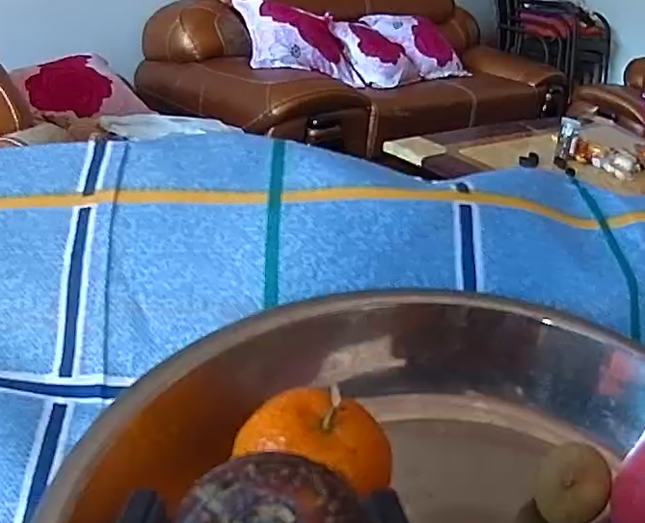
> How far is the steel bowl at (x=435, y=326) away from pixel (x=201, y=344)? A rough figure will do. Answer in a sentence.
They're about 0.09 m apart.
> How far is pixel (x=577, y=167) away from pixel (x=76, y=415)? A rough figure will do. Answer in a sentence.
They're about 1.66 m apart.
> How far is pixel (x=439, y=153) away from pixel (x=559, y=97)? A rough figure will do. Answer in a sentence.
They're about 2.23 m apart.
